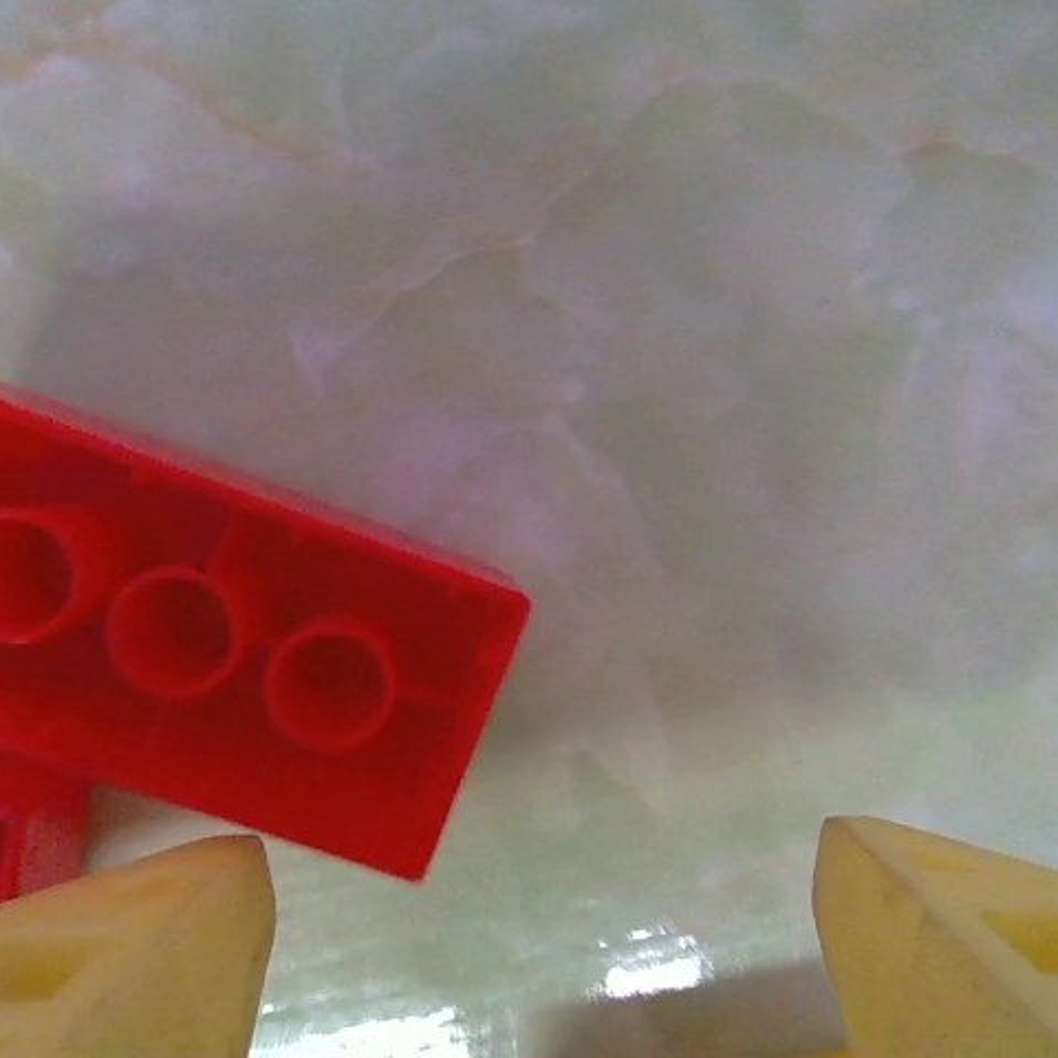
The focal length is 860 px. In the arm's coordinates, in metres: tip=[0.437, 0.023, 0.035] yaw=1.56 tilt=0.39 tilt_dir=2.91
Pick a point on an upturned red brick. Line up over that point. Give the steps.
Upturned red brick: pixel (170, 620)
Where the gripper would land: (527, 802)
Error right in the picture ~ -0.037 m
Error up in the picture ~ 0.028 m
Picture right, in the arm's axes = (cos(yaw), sin(yaw)) = (cos(1.56), sin(1.56)) = (0.011, 1.000)
Picture up, in the arm's axes = (-sin(yaw), cos(yaw)) = (-1.000, 0.011)
Move = error right * picture right + error up * picture up = -0.037 * (0.011, 1.000) + 0.028 * (-1.000, 0.011) = (-0.028, -0.037) m
Target = tip + move = (0.437, 0.023) + (-0.028, -0.037) = (0.409, -0.014) m
Distance to move = sqrt((-0.028)**2 + (-0.037)**2) = 0.046 m
Already lined up (within 0.02 m)? 0.046 >= 0.02, so no
